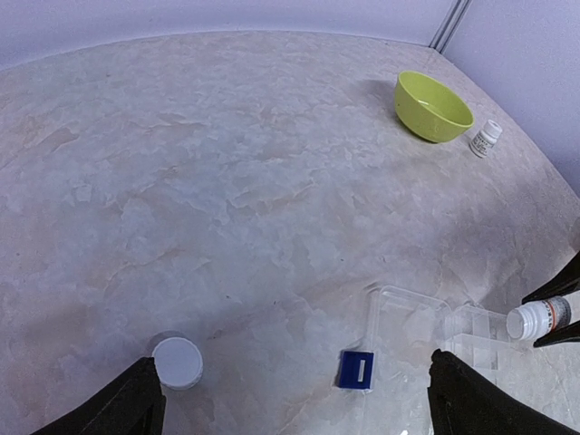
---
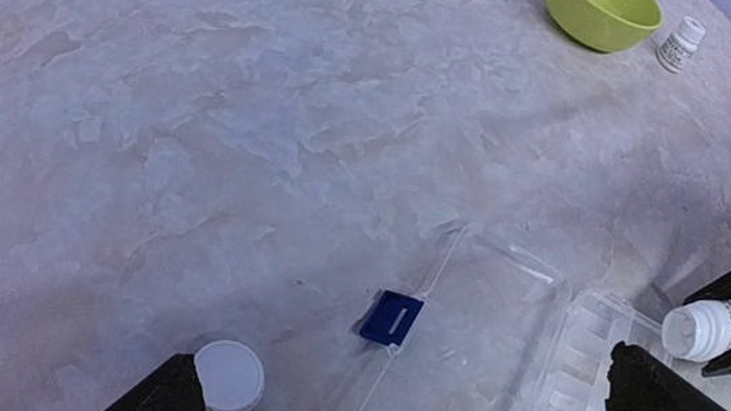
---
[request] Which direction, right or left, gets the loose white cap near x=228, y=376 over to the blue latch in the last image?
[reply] Right.
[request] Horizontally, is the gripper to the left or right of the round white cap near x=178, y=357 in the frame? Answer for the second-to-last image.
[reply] Right.
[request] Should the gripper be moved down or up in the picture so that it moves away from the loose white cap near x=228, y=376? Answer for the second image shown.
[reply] Up.
